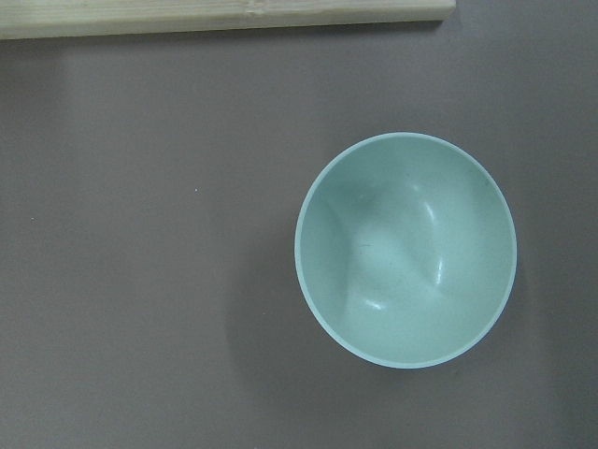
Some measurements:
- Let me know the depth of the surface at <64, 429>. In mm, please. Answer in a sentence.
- In this image, the depth of the surface at <64, 429> is roughly 260 mm.
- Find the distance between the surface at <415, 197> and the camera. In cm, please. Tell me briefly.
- The surface at <415, 197> sits 29.5 cm from the camera.
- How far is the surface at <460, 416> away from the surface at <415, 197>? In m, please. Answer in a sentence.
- A straight line from the surface at <460, 416> to the surface at <415, 197> would be 0.157 m long.
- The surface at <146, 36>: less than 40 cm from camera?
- Yes.
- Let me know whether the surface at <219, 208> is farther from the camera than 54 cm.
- No.
